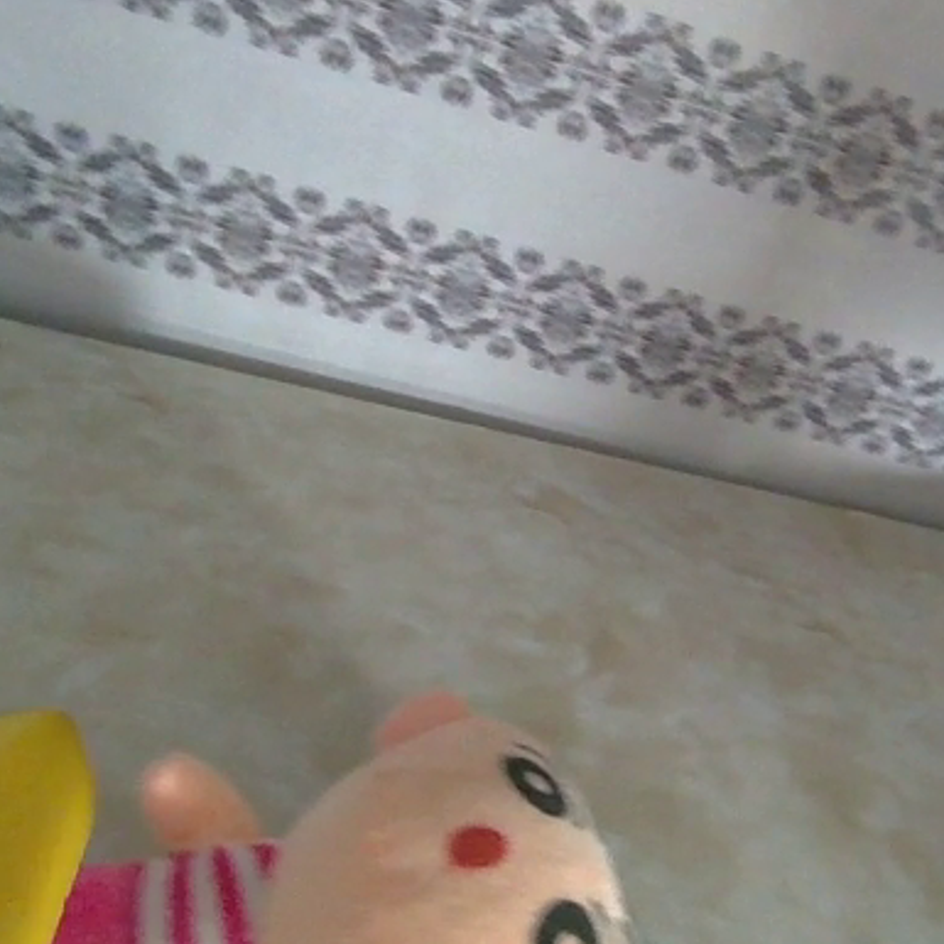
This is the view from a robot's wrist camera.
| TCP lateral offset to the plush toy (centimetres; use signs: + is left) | +3 |
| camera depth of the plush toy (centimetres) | 24 |
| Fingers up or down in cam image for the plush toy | down |
